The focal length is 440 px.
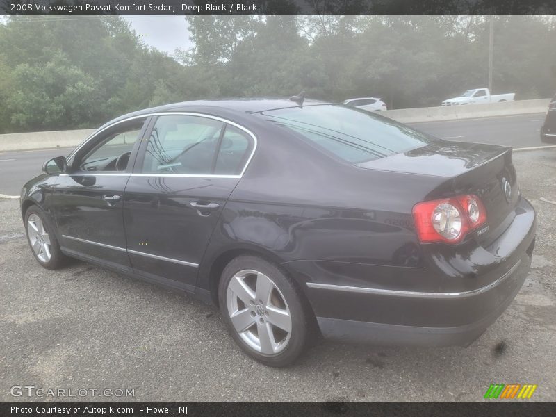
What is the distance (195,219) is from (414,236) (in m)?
1.40

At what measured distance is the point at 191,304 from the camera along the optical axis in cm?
355

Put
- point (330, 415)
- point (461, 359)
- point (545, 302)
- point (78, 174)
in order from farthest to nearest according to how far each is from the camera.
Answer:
point (78, 174)
point (545, 302)
point (461, 359)
point (330, 415)

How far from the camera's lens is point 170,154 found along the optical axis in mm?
3197

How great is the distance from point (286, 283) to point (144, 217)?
131cm

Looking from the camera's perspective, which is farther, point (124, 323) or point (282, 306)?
point (124, 323)

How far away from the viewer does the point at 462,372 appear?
249 centimetres

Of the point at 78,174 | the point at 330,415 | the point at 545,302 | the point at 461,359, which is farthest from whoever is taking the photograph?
the point at 78,174

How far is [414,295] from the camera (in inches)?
82.6

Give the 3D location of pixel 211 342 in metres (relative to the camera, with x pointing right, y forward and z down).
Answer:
(-0.45, 2.97, 0.91)

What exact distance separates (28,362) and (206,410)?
1329mm

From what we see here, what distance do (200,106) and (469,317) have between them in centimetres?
222

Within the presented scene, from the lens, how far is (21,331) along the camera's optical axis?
3221 mm

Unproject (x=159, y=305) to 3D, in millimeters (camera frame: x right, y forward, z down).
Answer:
(-963, 3545, 788)

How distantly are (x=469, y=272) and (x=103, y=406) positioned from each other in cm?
206

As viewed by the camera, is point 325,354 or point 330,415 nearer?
point 330,415

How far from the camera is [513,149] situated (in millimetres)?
10242

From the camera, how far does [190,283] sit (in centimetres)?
299

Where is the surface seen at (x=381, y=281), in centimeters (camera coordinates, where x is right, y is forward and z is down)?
(51, 216, 36)

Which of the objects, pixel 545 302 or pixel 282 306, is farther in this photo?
pixel 545 302

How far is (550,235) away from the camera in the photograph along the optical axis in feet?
14.9

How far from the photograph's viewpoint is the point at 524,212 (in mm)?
2852

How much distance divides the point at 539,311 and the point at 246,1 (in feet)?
127
